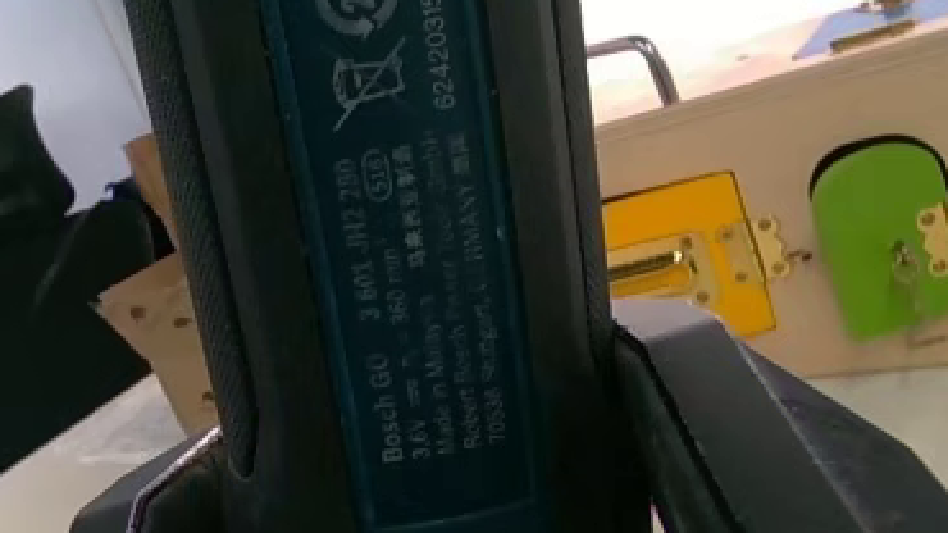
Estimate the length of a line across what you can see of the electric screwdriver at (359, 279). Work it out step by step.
Actual size ≈ 3.1 cm
Opposite edges: (197, 300), (603, 248)
Size in the image = sqrt((603 - 197)^2 + (300 - 248)^2) = 409 px
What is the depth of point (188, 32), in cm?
6.7
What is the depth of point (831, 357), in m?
0.44
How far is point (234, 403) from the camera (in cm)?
7.6
